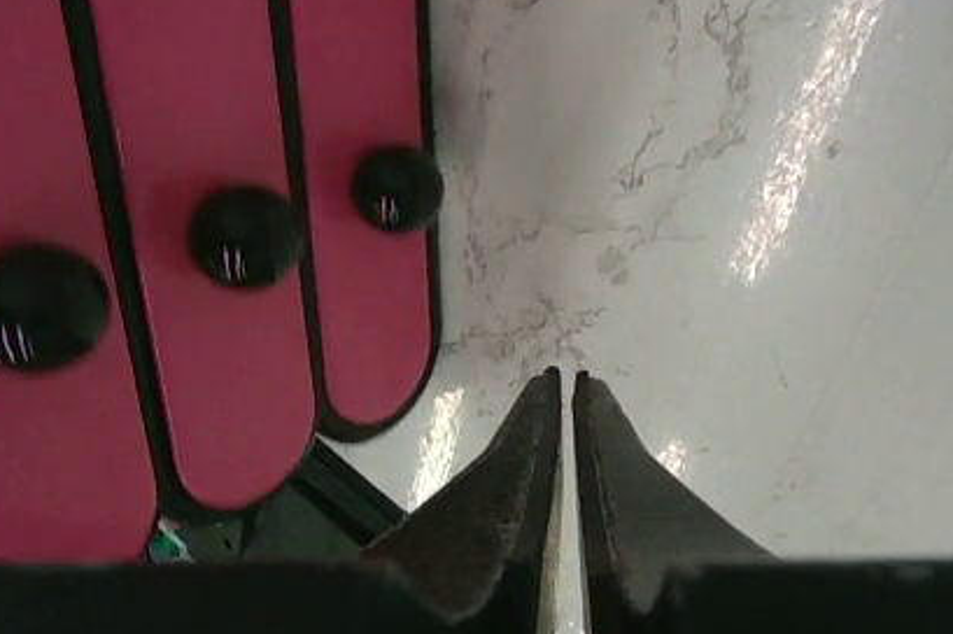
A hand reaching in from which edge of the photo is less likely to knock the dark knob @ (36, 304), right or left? Right.
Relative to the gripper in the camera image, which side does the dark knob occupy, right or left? Left.
